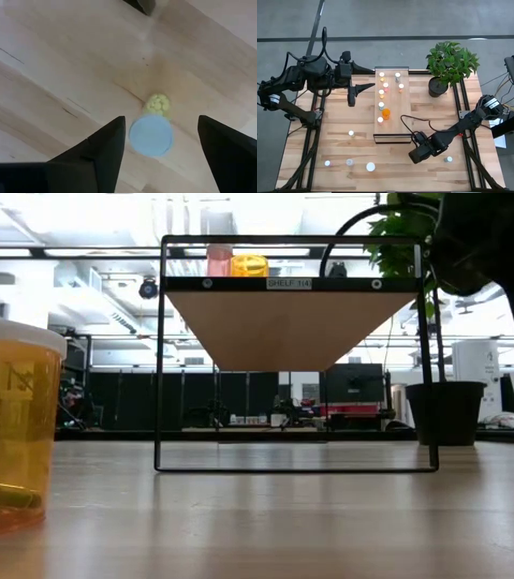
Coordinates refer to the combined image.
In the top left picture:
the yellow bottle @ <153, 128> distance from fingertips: 10 millimeters
